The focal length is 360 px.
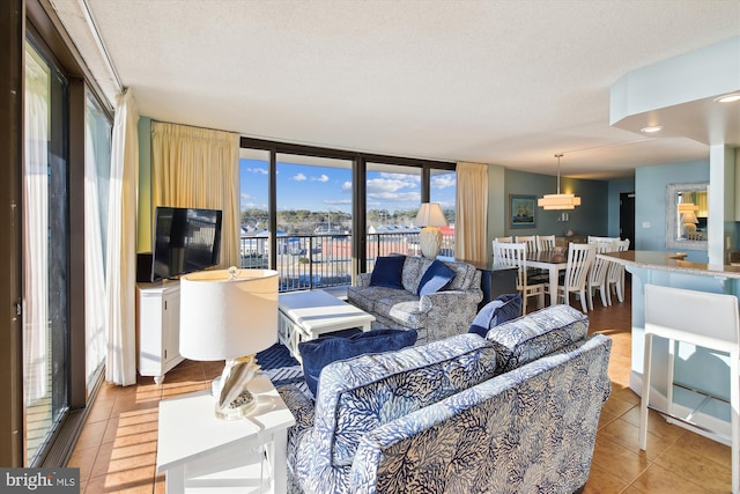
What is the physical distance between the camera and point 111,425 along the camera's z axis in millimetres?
2367

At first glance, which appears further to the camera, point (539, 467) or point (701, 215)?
point (701, 215)

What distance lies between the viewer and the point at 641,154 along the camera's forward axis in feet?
18.4

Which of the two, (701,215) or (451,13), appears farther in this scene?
(701,215)

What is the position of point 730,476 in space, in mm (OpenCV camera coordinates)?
(1885, 1198, 1879)

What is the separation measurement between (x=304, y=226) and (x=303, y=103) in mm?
2682

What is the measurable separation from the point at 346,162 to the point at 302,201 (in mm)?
955

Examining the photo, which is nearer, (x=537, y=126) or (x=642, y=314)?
(x=642, y=314)

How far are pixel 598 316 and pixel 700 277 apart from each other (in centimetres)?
287

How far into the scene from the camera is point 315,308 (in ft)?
11.3

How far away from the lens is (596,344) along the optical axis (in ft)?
5.46

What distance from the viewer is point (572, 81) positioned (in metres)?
2.76

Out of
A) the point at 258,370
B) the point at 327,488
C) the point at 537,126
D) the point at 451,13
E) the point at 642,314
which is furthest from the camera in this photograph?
the point at 537,126

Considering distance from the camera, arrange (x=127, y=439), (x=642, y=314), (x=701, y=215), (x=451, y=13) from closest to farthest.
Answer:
(x=451, y=13), (x=127, y=439), (x=642, y=314), (x=701, y=215)

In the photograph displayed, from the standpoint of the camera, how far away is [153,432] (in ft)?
7.53

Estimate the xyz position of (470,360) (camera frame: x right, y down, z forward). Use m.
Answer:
(0.37, 0.42, 1.33)

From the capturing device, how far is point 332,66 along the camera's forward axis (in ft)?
8.26

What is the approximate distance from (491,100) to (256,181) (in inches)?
130

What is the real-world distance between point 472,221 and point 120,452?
18.9ft

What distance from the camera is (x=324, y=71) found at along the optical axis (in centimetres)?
260

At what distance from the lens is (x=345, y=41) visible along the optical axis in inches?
85.3

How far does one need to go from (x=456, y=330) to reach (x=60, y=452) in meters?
3.18

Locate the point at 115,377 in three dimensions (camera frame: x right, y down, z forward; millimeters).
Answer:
(-2071, 1061, 2916)
